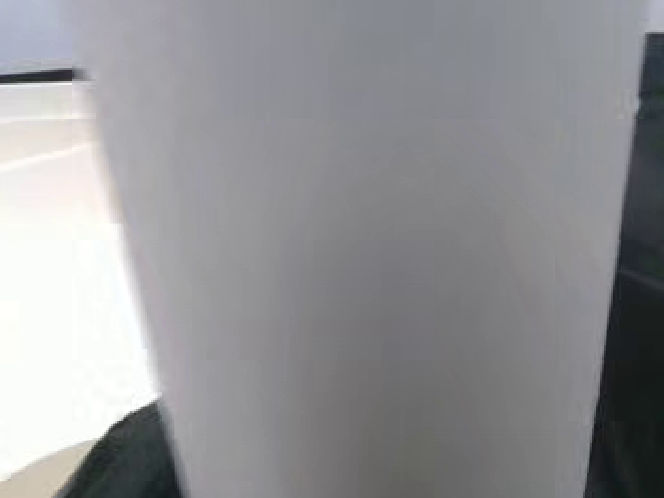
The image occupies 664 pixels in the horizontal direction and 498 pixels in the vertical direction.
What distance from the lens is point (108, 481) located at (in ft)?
0.218

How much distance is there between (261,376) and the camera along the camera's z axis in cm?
5.4

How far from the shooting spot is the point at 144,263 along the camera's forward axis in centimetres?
5.9

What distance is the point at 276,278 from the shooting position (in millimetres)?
52

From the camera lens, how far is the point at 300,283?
0.169 feet

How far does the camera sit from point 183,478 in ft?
0.214

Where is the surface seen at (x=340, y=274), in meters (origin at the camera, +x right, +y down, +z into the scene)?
(0.001, 0.002, 0.051)

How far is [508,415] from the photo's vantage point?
0.054m

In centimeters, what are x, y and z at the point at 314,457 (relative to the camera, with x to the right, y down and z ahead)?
(-0.1, 1.5, 5.4)

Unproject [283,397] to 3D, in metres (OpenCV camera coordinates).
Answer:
(-0.003, 0.010, 0.054)

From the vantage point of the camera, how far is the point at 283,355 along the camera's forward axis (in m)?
0.053

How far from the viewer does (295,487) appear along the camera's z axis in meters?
0.055
